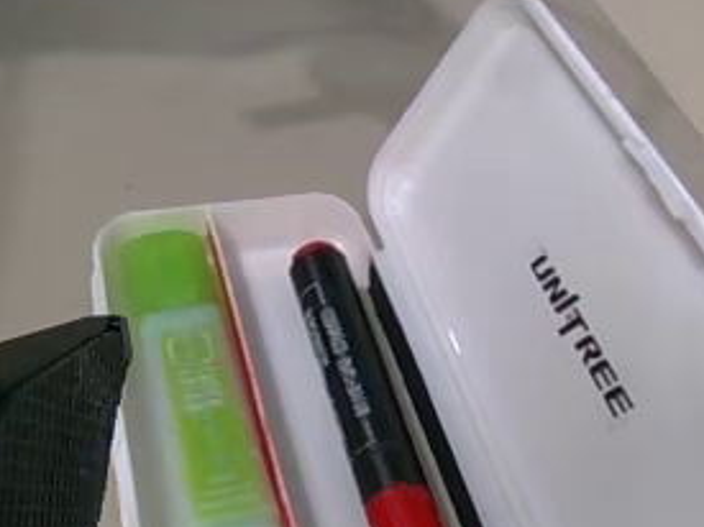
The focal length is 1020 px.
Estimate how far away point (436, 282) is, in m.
0.311
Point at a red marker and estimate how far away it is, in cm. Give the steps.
Pixel: (398, 500)
Edges: (346, 443), (404, 422)
Span in pixels = √((404 - 346)² + (443 - 422)²) = 62 px
Physical span ≈ 1.7 cm
Depth = focal length × physical span / span in pixels = 1020 × 1.7 / 62 = 28.0 cm
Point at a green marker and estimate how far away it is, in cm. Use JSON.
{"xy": [221, 507], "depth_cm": 26.3}
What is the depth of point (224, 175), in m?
0.375
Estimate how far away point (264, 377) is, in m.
0.305
